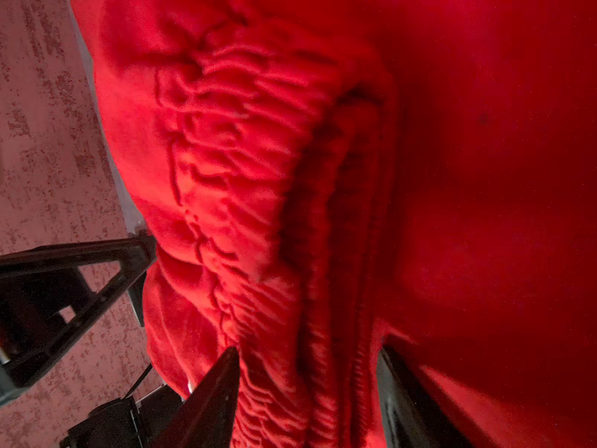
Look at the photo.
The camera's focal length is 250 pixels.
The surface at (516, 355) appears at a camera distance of 6.5 cm.
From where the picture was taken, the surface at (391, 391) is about 7.9 cm away.
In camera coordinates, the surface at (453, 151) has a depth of 6.2 cm.
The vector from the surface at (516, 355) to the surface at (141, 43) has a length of 13.3 cm.
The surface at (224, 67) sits 6.4 cm from the camera.
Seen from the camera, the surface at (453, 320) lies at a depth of 7.4 cm.
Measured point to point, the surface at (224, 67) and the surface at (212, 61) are 0.4 cm apart.
